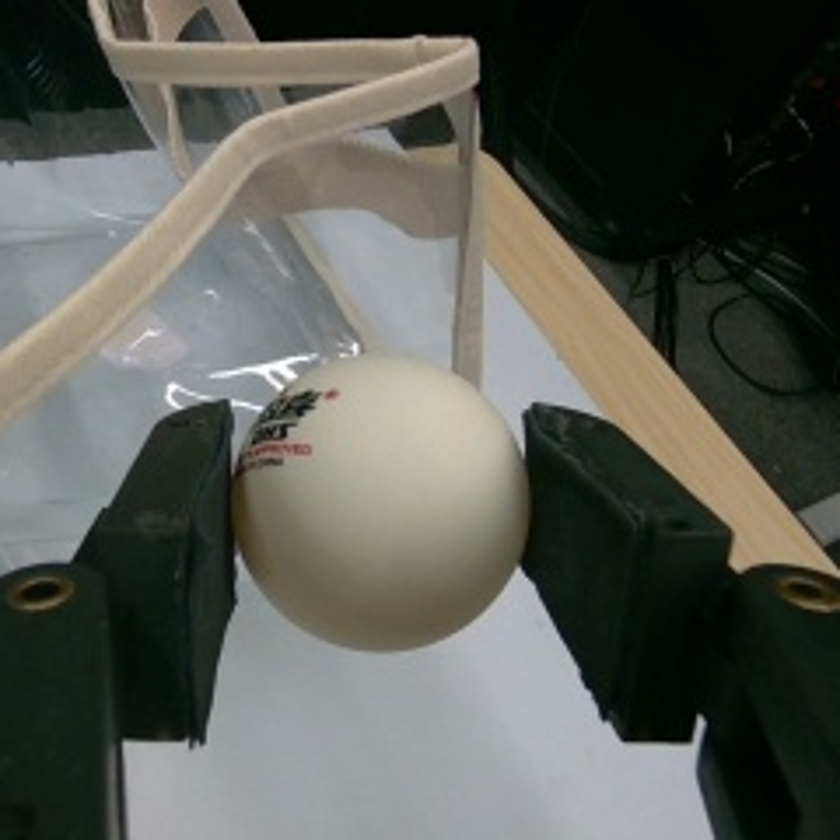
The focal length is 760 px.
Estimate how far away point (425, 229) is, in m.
0.236
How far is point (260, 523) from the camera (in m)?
0.090
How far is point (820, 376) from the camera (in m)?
1.534
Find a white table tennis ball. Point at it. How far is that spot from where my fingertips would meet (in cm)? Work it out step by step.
Where the fingertips would meet: at (377, 463), depth: about 11.2 cm
White table tennis ball: at (383, 488), depth: about 8.4 cm
Ahead = object depth - fingertip depth = 8.4 - 11.2 = -2.8 cm
Right of the fingertips: about -0.2 cm
Down from the fingertips: about 0.1 cm
Straight-line distance = sqrt(ahead^2 + right^2 + down^2) = sqrt((-2.8)^2 + (-0.2)^2 + 0.1^2) = 2.8 cm
